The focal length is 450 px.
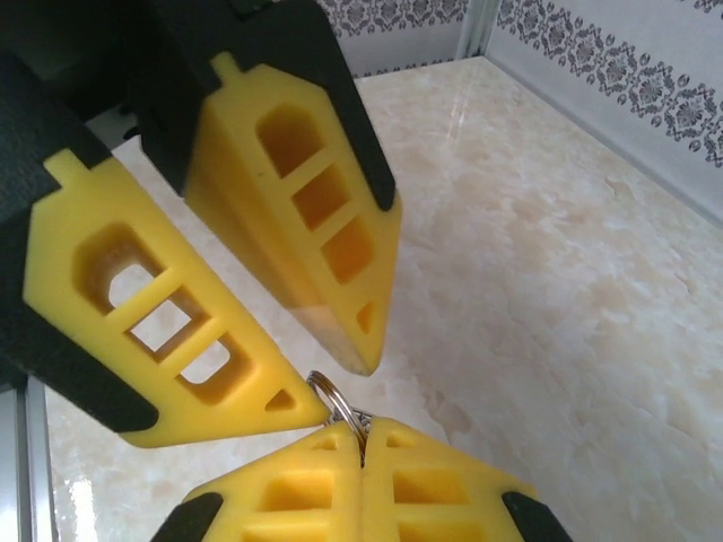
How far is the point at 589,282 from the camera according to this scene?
1.488 ft

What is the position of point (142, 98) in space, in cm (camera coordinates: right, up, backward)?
(-4.2, 3.4, -8.4)

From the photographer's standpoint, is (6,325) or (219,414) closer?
(6,325)

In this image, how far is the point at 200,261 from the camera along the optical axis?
0.228ft

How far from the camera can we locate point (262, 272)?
10.3cm

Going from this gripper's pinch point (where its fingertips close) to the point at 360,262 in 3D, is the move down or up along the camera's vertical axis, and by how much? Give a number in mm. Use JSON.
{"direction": "up", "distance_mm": 38}

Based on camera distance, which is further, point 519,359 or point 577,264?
point 577,264

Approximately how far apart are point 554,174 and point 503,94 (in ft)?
0.66

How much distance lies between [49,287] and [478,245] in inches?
17.83

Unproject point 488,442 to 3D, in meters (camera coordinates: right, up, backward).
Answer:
(0.098, -0.128, -0.342)

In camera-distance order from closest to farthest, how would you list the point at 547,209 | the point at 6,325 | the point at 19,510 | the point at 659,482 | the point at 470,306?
the point at 6,325 < the point at 19,510 < the point at 659,482 < the point at 470,306 < the point at 547,209

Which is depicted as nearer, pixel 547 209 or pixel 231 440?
pixel 231 440

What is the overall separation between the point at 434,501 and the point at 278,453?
2.7 cm

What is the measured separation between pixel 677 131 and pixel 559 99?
18.3 cm

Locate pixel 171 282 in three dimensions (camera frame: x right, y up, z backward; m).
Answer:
(-0.029, -0.001, -0.067)

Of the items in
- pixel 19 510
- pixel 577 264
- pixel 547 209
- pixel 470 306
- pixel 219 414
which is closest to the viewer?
pixel 219 414

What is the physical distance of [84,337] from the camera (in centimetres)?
6.0

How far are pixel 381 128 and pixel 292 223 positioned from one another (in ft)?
1.86

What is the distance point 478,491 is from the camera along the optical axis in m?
0.06

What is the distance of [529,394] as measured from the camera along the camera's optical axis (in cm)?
37.0

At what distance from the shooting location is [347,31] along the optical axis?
70.0 centimetres

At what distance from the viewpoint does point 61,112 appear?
5.5 cm

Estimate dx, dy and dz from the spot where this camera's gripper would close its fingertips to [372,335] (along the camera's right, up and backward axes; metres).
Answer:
(0.002, 0.023, -0.001)

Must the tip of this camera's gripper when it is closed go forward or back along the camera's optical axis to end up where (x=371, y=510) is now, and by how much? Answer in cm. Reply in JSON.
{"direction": "back", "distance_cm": 3.4}

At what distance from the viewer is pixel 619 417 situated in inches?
14.25

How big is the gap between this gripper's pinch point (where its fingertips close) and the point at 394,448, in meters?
0.02

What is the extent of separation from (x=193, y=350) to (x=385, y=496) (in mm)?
37
